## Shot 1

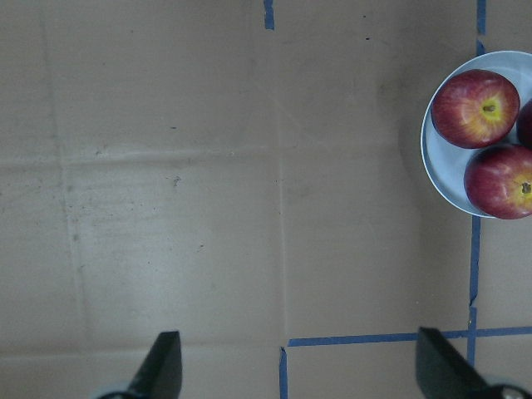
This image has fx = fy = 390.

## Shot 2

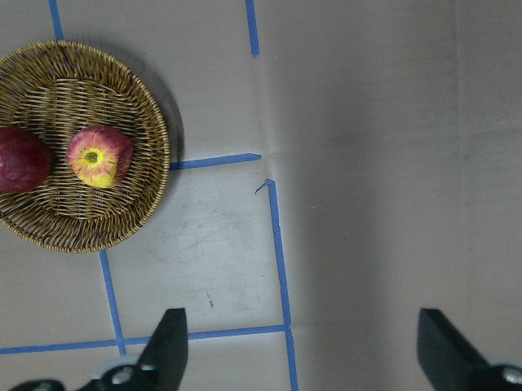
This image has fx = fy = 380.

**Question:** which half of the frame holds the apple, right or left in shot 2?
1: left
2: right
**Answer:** 1

